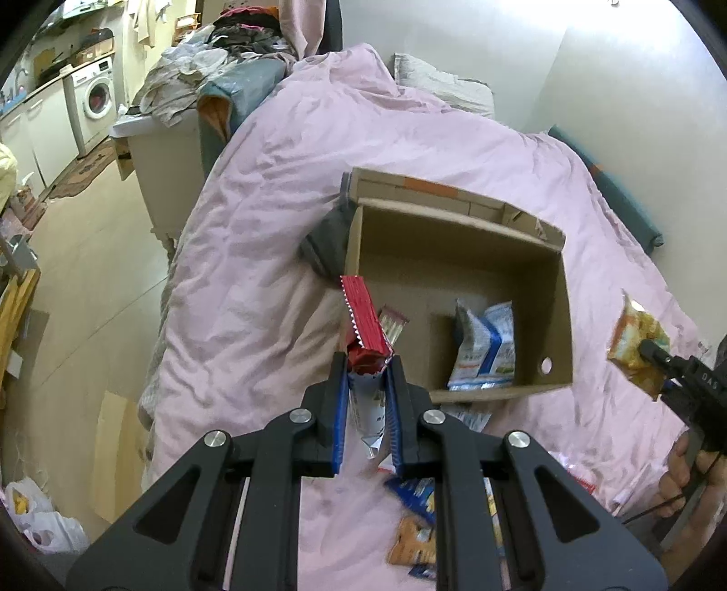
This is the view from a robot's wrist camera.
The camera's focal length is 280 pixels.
Pixel <505, 235> sits 29.8 centimeters from the camera.
The range from the camera to pixel <590, 386> is 35.8 centimeters.
The depth of pixel <288, 287> is 35.7 centimeters.
The range from the camera to pixel <357, 221> is 26.2 centimeters.
Pixel <357, 221> and pixel <590, 386> sit about 47.9 centimeters from each other.
